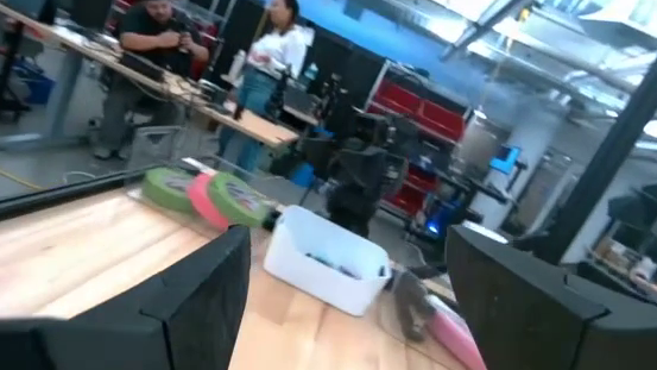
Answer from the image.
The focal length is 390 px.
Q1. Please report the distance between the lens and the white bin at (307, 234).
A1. 71.3 centimeters

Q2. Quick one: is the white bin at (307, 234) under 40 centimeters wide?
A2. yes

